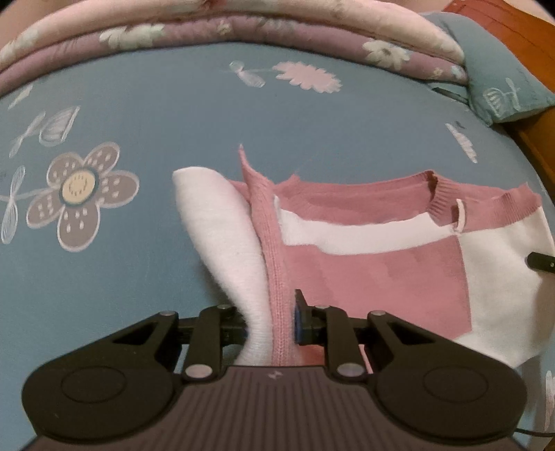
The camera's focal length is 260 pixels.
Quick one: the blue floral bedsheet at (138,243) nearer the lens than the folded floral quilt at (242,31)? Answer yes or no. Yes
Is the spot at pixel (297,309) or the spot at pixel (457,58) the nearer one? spot at pixel (297,309)
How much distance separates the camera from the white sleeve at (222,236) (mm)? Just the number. 120
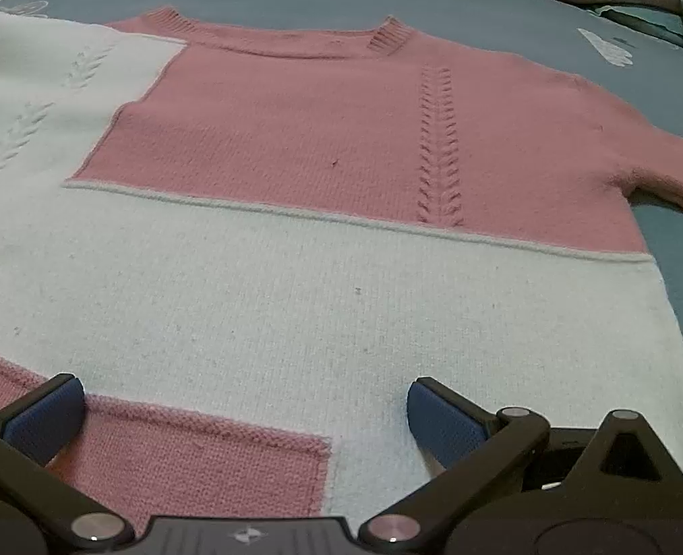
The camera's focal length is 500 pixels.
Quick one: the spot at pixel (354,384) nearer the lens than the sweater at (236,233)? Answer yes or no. Yes
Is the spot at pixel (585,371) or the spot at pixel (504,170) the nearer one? spot at pixel (585,371)
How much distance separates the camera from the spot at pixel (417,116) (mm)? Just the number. 289
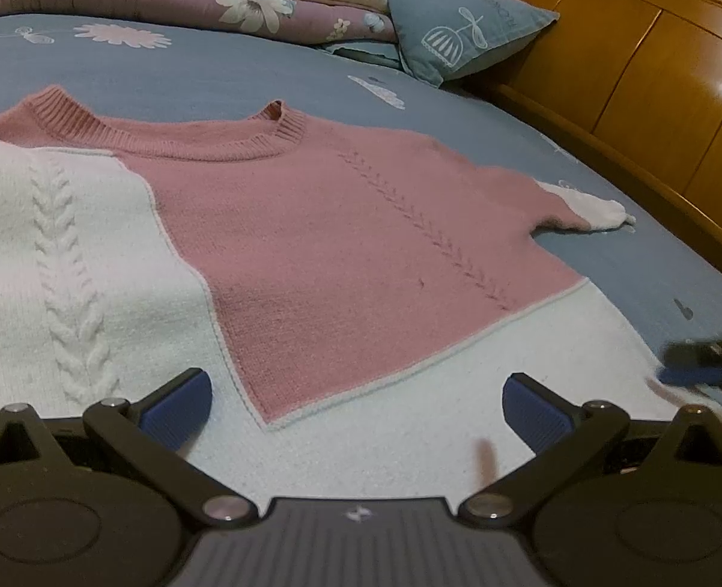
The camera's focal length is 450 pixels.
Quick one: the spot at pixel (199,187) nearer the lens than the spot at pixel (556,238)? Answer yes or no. Yes
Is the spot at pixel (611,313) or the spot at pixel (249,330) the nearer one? spot at pixel (249,330)
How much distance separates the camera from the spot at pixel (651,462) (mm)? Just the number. 64
